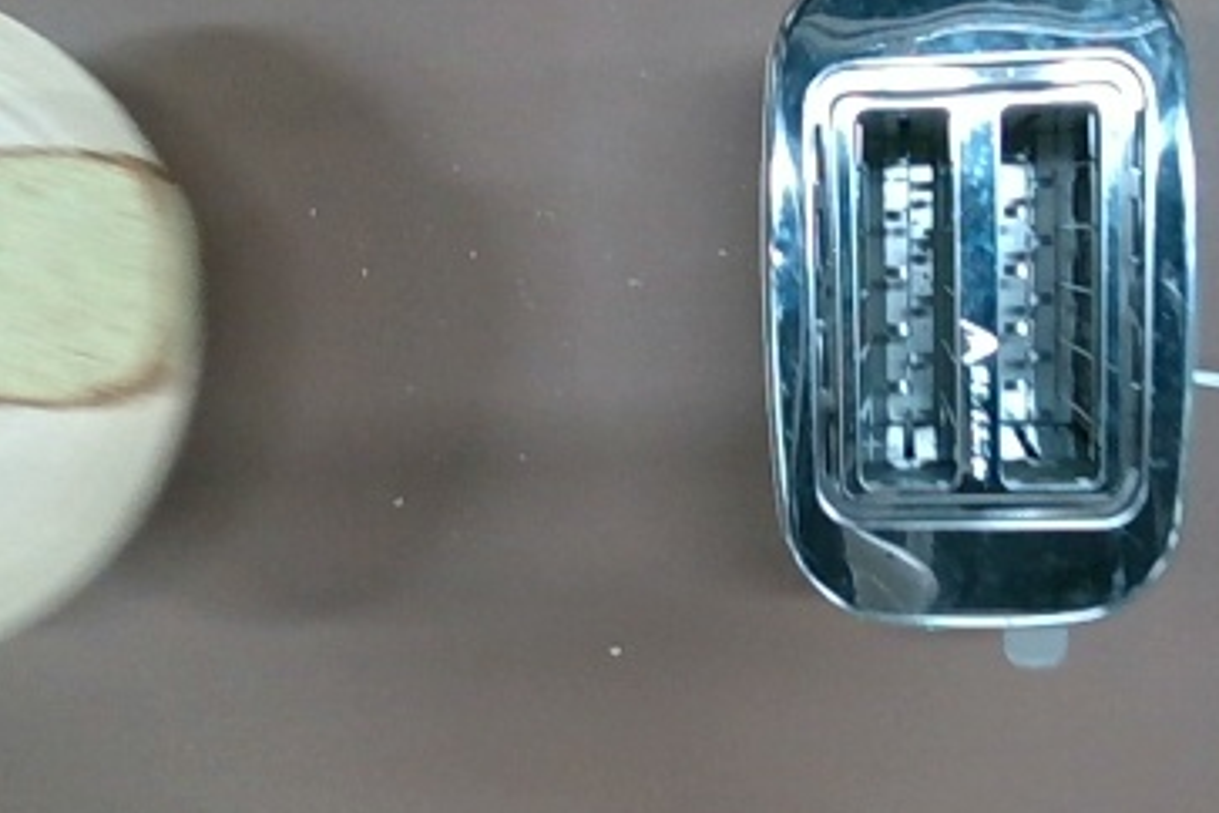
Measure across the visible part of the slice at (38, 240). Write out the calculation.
Actual span ~ 11.1 cm
Opposite edges: (36, 148), (42, 403)
Span in the image = sqrt((42 - 36)**2 + (403 - 148)**2) = 255 px
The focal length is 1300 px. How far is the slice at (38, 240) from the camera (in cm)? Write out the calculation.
Depth = focal length * actual span / span in the image = 1300 * 11.1 / 255 = 56.6 cm
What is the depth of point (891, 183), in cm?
47.6
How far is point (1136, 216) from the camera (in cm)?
46.5
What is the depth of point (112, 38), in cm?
68.4
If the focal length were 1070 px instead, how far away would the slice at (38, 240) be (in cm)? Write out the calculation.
Depth = focal length * actual span / span in the image = 1070 * 11.1 / 255 = 46.6 cm
